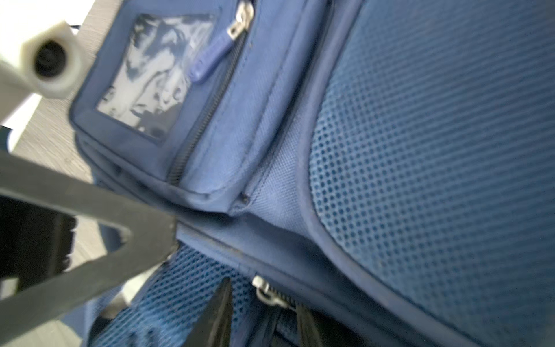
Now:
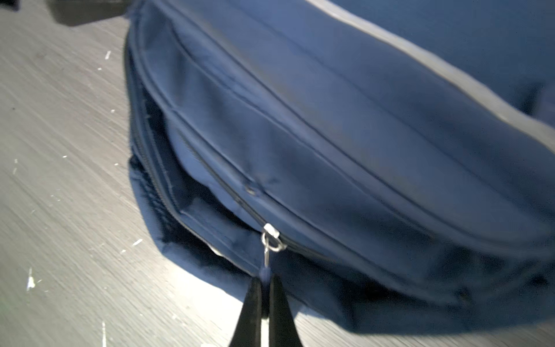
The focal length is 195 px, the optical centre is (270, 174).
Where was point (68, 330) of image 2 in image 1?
out of view
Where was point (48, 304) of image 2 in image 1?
out of view
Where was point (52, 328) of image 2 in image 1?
out of view
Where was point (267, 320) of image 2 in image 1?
moved
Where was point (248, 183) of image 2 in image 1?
moved
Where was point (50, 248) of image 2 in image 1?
out of view
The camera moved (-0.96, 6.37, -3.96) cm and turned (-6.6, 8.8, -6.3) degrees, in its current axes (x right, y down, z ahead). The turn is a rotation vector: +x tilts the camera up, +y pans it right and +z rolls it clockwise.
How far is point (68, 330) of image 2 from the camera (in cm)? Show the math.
In image 1: out of view, so can't triangulate
Depth by eye: about 19.0 cm
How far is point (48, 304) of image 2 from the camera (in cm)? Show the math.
In image 1: out of view, so can't triangulate
Depth by eye: about 19.8 cm
